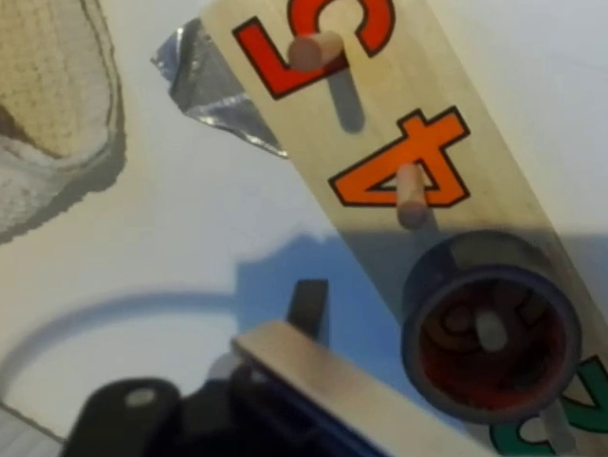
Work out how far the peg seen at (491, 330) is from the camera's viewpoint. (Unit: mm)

189 millimetres

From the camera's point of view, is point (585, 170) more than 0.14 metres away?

yep

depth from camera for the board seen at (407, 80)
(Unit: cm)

18.1 centimetres

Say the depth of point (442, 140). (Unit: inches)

7.3 inches

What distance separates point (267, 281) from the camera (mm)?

221 millimetres

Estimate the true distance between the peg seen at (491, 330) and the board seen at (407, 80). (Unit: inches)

2.8 inches

